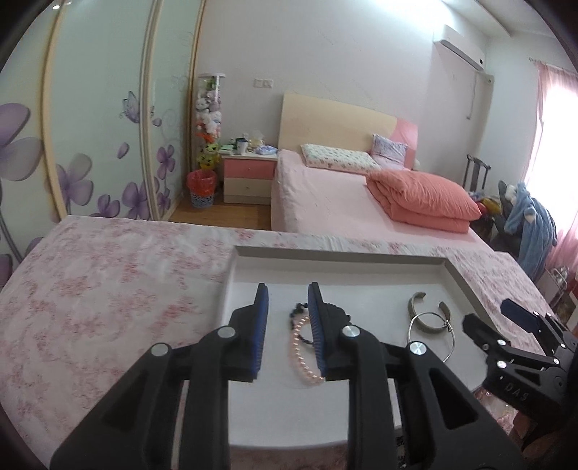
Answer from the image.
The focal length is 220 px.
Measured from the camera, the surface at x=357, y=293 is 256 mm away.
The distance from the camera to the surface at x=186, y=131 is 1775 mm.
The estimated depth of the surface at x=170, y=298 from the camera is 212 mm.
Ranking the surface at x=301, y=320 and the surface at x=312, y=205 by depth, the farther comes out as the surface at x=312, y=205.
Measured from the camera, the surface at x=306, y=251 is 263 mm away.
